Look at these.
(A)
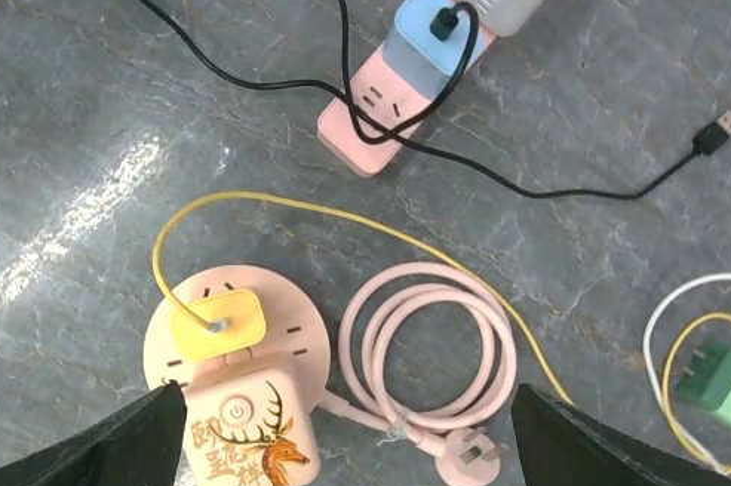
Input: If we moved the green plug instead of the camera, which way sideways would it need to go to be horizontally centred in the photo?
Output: Left
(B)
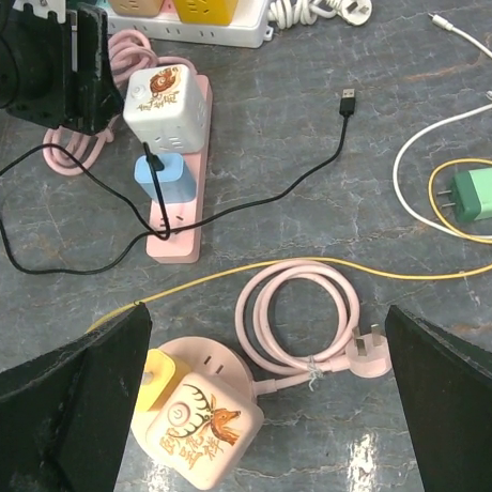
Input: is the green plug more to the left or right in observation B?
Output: Right
